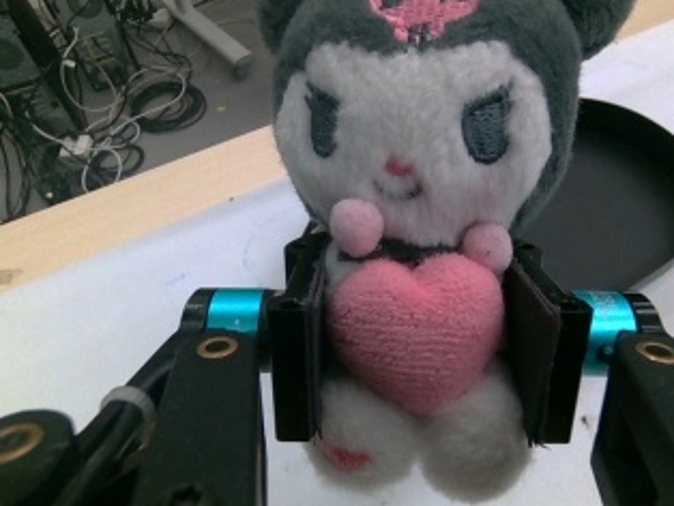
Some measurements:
**Question:** will need to grip the pink heart at column 415, row 318, how wide is it
Use cm.
**Answer:** 2.7 cm.

**Question:** Checking: how far is the pink heart at column 415, row 318 from the small plush doll at column 428, row 76? Use cm.
**Answer:** 3.4 cm.

